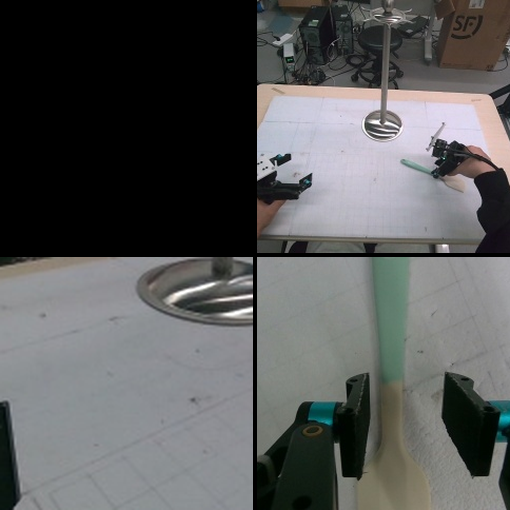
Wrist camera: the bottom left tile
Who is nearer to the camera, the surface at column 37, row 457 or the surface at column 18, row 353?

surface at column 37, row 457

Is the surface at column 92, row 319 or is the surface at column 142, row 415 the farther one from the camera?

surface at column 92, row 319

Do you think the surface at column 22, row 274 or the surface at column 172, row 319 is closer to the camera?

surface at column 172, row 319

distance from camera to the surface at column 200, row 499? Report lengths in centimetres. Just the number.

19.2

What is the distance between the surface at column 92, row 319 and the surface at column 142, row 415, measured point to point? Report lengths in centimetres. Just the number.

12.8

